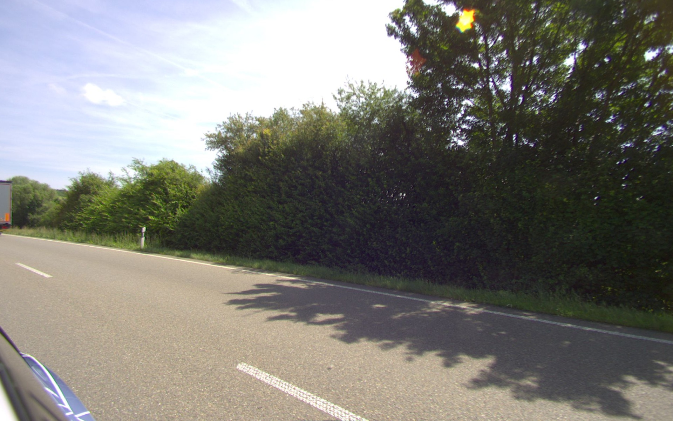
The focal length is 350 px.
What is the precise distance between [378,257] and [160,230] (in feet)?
43.1

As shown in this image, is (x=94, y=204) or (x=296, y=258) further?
(x=94, y=204)

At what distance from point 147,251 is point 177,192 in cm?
487

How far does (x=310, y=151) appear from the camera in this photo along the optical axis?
1232 centimetres

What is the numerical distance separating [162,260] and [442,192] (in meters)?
9.05

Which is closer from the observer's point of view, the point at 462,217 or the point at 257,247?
the point at 462,217

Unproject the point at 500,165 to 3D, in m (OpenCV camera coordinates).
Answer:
(3.88, -0.97, 8.01)

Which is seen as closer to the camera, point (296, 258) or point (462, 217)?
point (462, 217)

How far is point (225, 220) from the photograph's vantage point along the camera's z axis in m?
14.0

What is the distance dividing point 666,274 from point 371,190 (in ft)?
21.6

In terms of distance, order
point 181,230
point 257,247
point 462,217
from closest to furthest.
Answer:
point 462,217, point 257,247, point 181,230

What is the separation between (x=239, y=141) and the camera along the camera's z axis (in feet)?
49.3

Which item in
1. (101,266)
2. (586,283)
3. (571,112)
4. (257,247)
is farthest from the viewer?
(257,247)

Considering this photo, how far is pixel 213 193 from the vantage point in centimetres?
1632

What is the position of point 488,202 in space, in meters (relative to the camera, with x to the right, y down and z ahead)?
(3.66, -0.14, 8.15)

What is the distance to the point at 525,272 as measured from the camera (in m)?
7.61

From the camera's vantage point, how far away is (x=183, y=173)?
66.8 feet

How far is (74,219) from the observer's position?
26622mm

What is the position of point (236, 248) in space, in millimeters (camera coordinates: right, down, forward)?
(-3705, 1483, 13619)

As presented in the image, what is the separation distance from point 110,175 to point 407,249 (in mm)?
28259

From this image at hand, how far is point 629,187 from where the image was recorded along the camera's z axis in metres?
6.44

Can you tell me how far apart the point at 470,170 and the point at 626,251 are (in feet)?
13.4

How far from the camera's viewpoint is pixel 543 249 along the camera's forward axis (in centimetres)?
725
